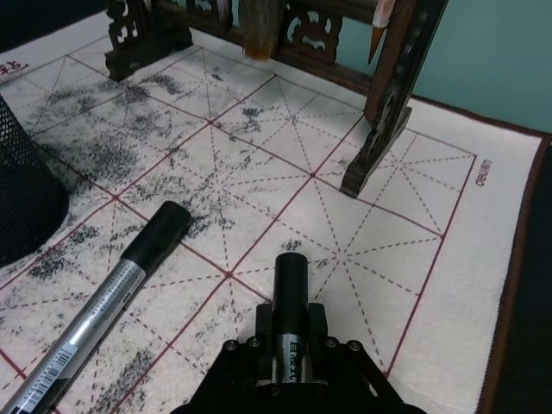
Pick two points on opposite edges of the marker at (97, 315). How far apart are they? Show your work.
True size ~ 1.6 cm
Edge pixels: (84, 305), (110, 325)
Apparent size = sqrt((110 - 84)**2 + (325 - 305)**2) = 33 px
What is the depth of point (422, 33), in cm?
18.5
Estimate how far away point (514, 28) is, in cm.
25.7
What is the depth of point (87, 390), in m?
0.158
